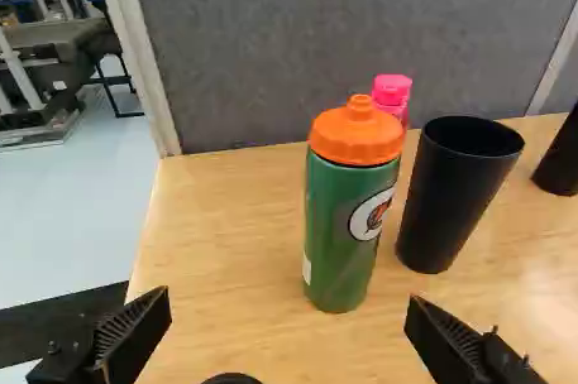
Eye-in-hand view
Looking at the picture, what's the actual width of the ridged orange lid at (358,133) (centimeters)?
6.6cm
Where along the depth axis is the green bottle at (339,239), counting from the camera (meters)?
0.256m
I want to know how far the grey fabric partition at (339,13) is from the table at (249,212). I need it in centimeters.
38.6cm
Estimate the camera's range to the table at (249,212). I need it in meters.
0.468m
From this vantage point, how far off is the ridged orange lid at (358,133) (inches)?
8.1in
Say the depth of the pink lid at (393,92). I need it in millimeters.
381mm
